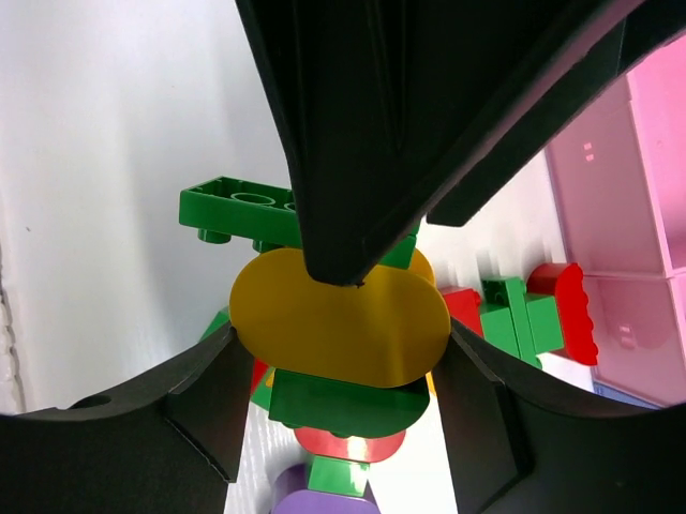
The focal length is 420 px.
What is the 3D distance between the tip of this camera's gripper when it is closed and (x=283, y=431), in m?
0.136

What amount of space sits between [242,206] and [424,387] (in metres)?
0.074

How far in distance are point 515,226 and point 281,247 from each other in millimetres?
207

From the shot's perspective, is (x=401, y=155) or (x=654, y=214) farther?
(x=654, y=214)

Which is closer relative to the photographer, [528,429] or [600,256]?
[528,429]

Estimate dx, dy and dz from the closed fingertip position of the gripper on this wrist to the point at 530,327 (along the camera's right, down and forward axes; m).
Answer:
(0.107, 0.016, 0.095)

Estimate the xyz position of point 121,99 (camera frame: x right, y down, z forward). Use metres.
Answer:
(-0.133, -0.094, 0.241)

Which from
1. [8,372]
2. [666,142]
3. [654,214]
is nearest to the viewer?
[654,214]

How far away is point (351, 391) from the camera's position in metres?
0.124

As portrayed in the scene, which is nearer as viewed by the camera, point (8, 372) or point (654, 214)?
point (654, 214)

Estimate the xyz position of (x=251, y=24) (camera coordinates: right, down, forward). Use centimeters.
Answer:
(-1.6, -3.8, 6.7)

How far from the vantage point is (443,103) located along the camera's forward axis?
6.4 cm

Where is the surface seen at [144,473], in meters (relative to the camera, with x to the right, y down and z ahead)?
(-0.032, 0.033, 0.065)

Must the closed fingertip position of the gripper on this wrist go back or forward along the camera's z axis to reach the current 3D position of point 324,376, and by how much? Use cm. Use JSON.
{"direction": "back", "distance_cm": 2.7}

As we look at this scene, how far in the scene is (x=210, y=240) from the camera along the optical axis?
0.114 meters

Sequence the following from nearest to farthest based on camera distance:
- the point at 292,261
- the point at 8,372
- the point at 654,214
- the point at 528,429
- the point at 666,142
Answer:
1. the point at 528,429
2. the point at 292,261
3. the point at 654,214
4. the point at 8,372
5. the point at 666,142

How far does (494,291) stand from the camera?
0.846ft

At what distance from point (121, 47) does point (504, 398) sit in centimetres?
27.4

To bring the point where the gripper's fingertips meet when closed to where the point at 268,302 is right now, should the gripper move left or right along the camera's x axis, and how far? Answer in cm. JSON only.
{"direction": "left", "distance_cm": 2.0}

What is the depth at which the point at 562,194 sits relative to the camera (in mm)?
273

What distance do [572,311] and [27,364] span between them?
314 millimetres

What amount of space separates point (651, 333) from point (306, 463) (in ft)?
0.681

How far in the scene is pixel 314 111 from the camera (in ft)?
0.253

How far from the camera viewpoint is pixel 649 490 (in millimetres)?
47

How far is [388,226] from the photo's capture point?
0.077 m

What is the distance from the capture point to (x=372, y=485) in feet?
0.857

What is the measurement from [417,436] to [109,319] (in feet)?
0.648
